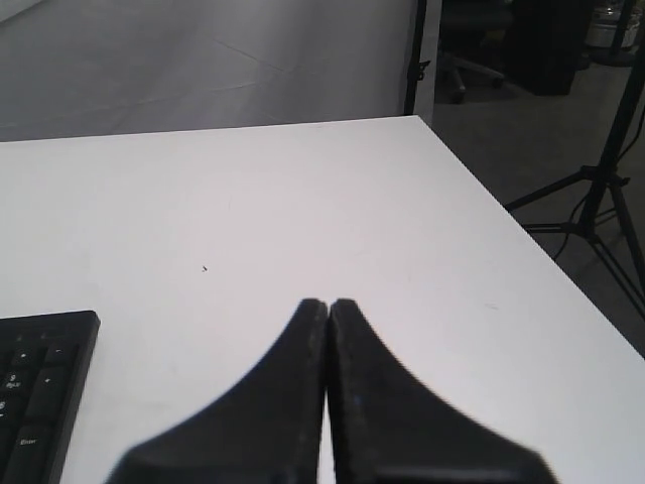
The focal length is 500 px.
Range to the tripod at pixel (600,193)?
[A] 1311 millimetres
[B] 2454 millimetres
A
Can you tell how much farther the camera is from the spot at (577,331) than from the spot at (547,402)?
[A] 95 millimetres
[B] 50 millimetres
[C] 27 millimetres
B
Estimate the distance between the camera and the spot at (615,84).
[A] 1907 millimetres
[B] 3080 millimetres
B
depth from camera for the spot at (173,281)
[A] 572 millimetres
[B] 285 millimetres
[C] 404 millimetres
C
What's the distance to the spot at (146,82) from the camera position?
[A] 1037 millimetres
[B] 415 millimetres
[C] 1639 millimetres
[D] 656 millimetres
A
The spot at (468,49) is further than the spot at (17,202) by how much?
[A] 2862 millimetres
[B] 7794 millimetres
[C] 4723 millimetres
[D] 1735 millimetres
A
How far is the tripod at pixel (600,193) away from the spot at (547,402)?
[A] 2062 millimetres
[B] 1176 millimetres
B
